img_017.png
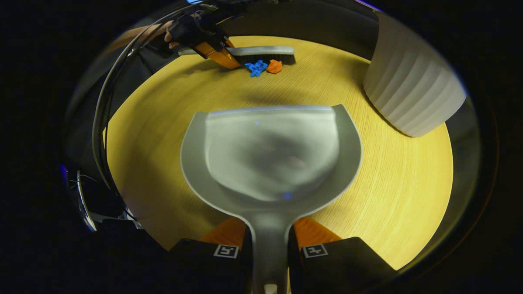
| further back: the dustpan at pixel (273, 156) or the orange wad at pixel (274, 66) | the orange wad |
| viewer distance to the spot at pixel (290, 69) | 25.6 cm |
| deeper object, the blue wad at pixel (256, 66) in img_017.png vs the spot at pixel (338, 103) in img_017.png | the blue wad at pixel (256, 66) in img_017.png |
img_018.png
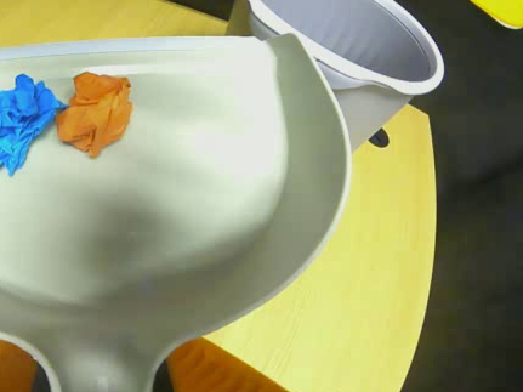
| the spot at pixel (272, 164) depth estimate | 17.6 cm |
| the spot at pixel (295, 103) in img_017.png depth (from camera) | 21.1 cm |
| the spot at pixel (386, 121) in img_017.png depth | 17.3 cm |
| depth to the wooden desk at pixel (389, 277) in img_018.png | 36.7 cm |
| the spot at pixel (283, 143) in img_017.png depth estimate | 17.1 cm |
